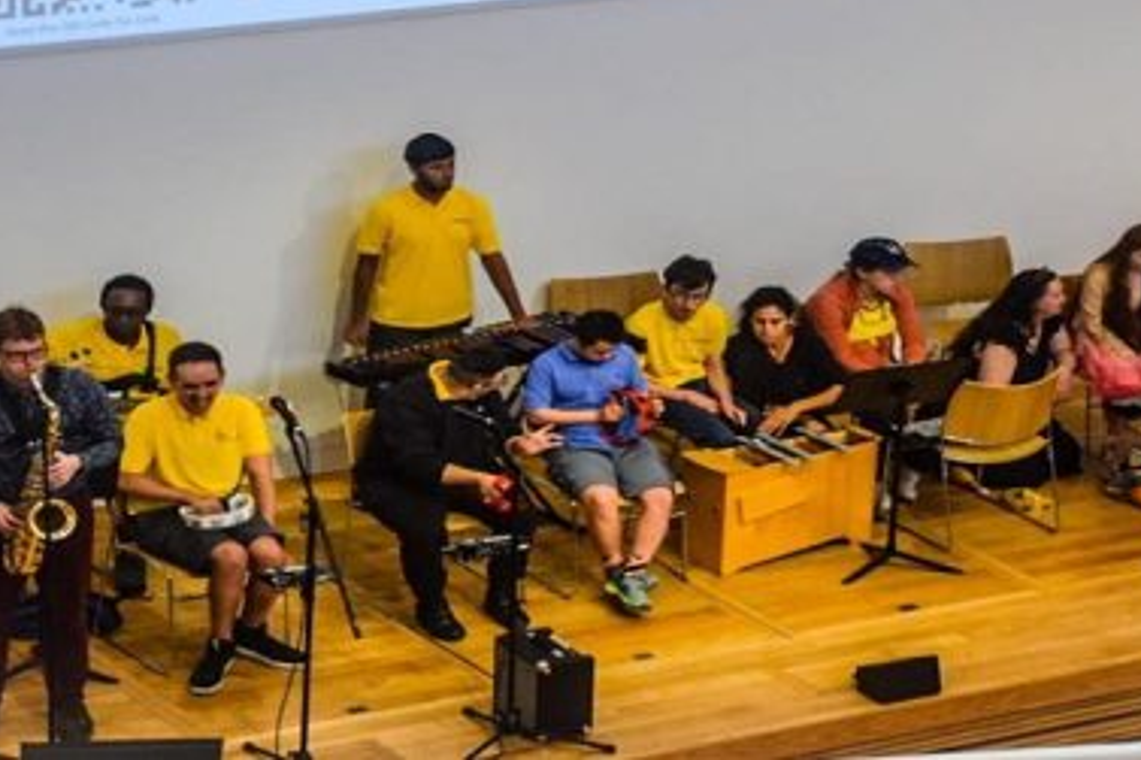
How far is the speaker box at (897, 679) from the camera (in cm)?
964.1
